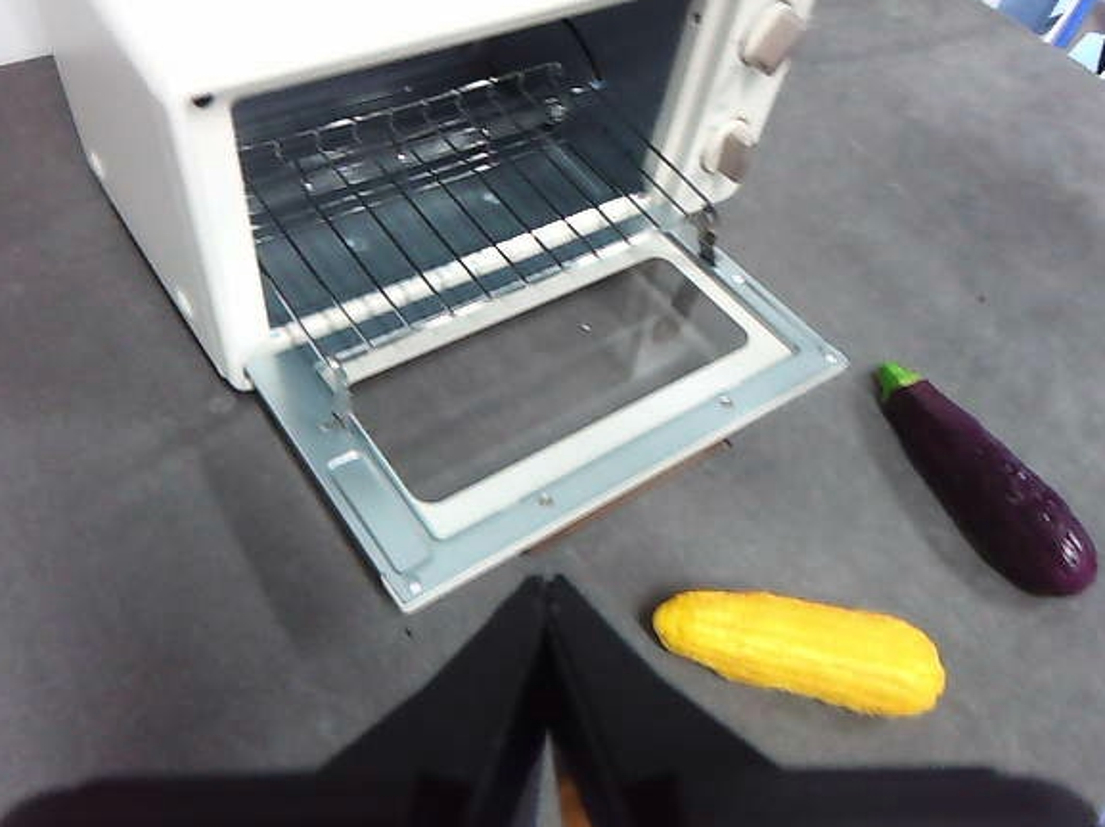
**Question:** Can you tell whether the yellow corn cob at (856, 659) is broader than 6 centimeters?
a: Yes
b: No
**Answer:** b

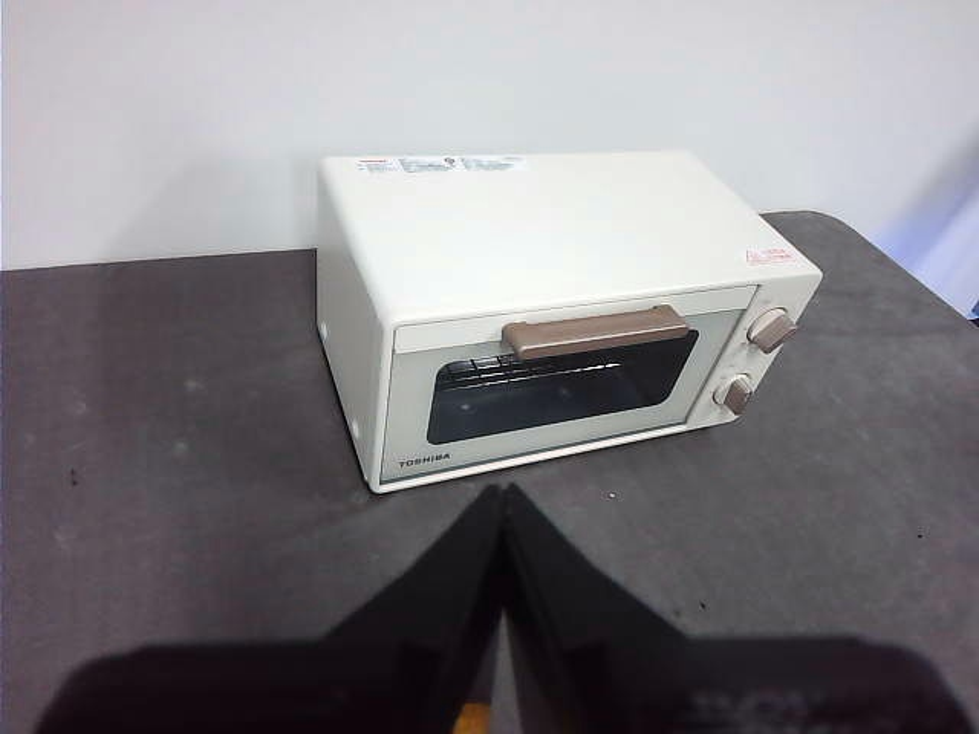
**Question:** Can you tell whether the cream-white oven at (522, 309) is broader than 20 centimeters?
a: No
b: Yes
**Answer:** b

